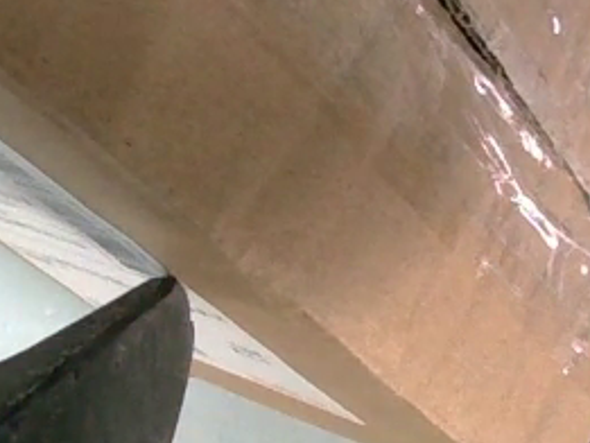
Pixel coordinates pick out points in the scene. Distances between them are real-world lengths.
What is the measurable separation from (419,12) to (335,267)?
0.039 metres

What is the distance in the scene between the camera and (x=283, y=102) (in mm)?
129

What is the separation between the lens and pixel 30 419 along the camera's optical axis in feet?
0.336

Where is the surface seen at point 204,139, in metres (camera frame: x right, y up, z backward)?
(-0.010, 0.010, -0.123)

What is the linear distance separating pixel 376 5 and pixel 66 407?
0.066m

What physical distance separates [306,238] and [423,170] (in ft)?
0.076

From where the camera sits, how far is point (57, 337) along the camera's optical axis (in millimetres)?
122

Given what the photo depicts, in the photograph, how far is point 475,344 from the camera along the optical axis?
16.1 centimetres

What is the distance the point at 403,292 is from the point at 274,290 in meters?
0.024

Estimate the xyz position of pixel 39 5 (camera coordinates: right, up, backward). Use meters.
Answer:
(-0.026, 0.023, -0.108)

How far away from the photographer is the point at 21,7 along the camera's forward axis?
0.107 meters

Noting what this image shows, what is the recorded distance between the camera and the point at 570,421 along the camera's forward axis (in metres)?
0.181

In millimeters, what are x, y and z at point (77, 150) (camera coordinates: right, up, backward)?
(-24, 8, -119)

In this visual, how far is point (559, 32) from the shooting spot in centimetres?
16.2

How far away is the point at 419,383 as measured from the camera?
0.506ft

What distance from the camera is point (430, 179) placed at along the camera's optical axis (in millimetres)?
147

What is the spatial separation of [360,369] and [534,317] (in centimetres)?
3.8

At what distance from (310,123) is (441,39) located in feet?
0.088
